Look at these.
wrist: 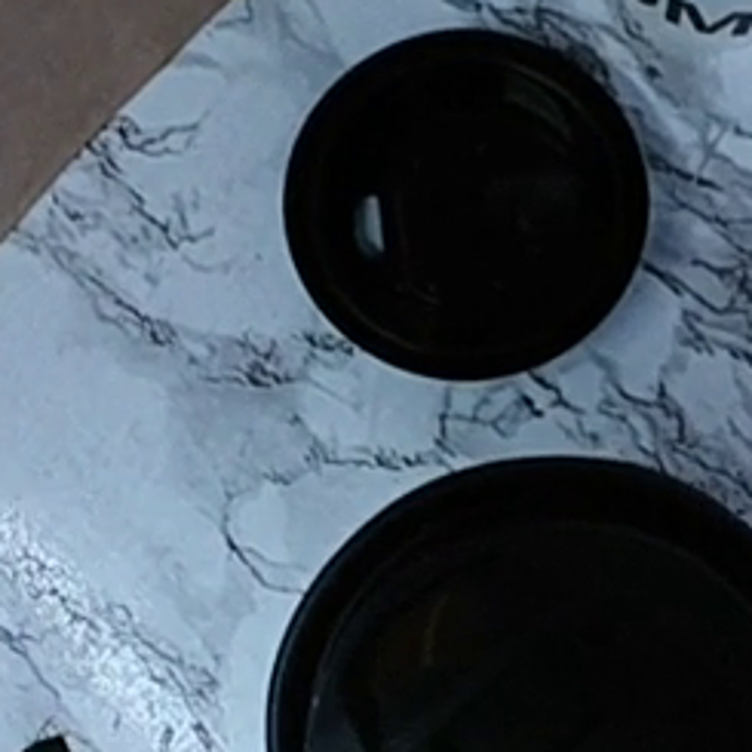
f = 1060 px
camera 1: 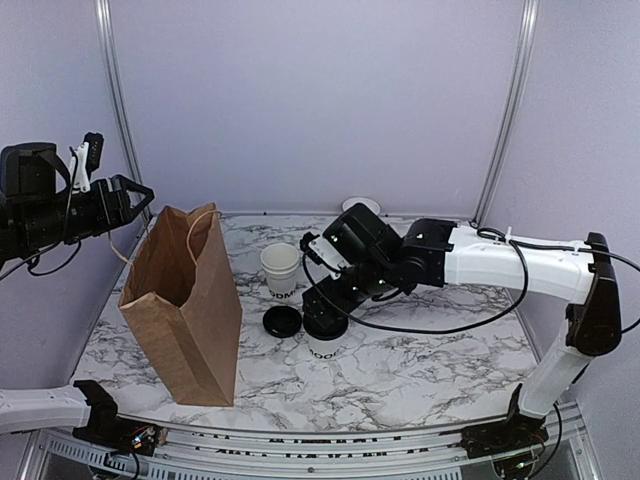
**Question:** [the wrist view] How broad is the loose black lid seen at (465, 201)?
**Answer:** About 91 mm across.

